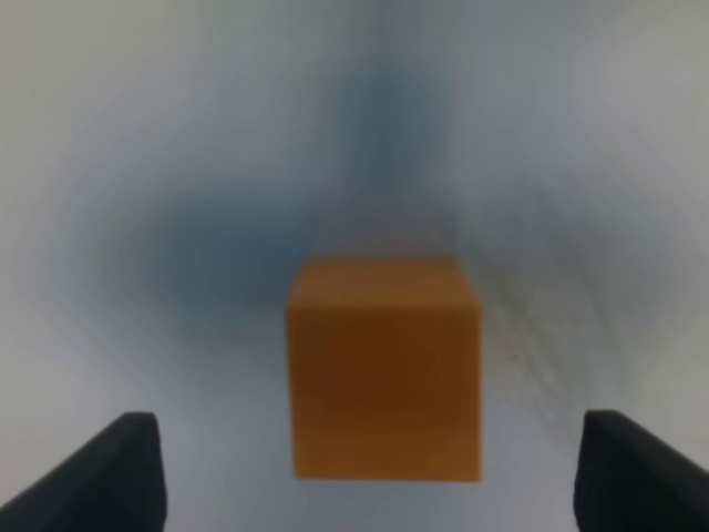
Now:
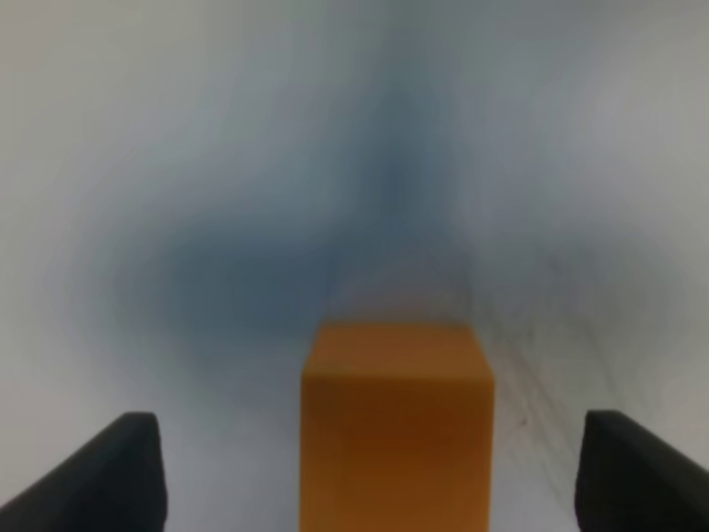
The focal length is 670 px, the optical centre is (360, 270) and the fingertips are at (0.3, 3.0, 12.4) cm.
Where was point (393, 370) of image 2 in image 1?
[377, 302]
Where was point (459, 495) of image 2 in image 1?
[449, 430]
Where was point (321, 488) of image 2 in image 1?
[309, 425]
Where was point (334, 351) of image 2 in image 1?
[317, 286]
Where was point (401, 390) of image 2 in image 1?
[386, 321]
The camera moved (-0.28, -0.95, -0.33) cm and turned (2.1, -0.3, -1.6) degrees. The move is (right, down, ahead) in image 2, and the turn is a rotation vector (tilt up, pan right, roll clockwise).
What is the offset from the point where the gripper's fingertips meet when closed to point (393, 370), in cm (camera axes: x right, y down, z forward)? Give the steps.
In image 1: (377, 302)
Lens distortion: small
Corrected for the turn = (377, 302) rotated by (-2.1, 0.3, 1.6) degrees = (379, 327)
Shift in y = 327 − 370 = -43 px
Pixels from centre = 327 − 270 = 57 px
Depth = (focal length × move down − pixels from centre × move ahead) ÷ shift = (670 × (-0.95) − 57 × (-0.33)) ÷ (-43) = (-636.5 − (-18.81)) ÷ (-43) = -617.69 ÷ (-43) = 14.4 cm
Right of the camera = (x − centre x) × depth ÷ focal length = (393 − 360) × 14.4 ÷ 670 = 0.7 cm
Down from the camera = (y − centre y) × depth ÷ focal length = (370 − 270) × 14.4 ÷ 670 = 2.1 cm
Offset = (right, down, depth) − fingertips = (0.7, 2.1, 14.4) − (0.3, 3.0, 12.4) = (0.4, -0.9, 2.0) cm
Is that point where the fingertips would close? no
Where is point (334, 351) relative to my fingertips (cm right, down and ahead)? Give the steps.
In image 1: (317, 286)
Lens distortion: small
Corrected for the turn = (317, 286) rotated by (-2.1, 0.3, 1.6) degrees = (320, 309)
Shift in y = 309 − 351 = -42 px
Pixels from centre = 309 − 270 = 39 px
Depth = (focal length × move down − pixels from centre × move ahead) ÷ shift = (670 × (-0.95) − 39 × (-0.33)) ÷ (-42) = (-636.5 − (-12.87)) ÷ (-42) = -623.63 ÷ (-42) = 14.8 cm
Right of the camera = (x − centre x) × depth ÷ focal length = (334 − 360) × 14.8 ÷ 670 = -0.6 cm
Down from the camera = (y − centre y) × depth ÷ focal length = (351 − 270) × 14.8 ÷ 670 = 1.8 cm
Offset = (right, down, depth) − fingertips = (-0.6, 1.8, 14.8) − (0.3, 3.0, 12.4) = (-0.9, -1.2, 2.4) cm
Is that point where the fingertips would close? no
